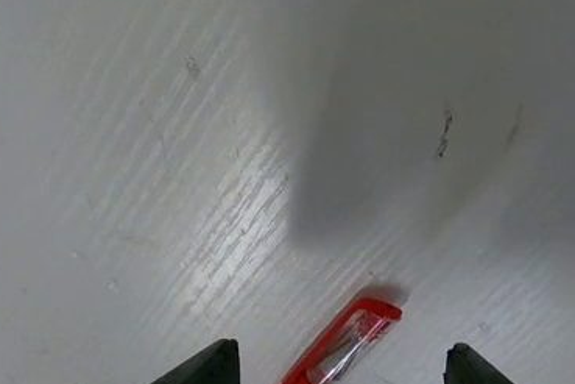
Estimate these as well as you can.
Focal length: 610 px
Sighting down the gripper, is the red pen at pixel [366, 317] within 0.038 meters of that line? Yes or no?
Yes.

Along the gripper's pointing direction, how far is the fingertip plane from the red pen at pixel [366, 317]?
2.3 centimeters ahead.

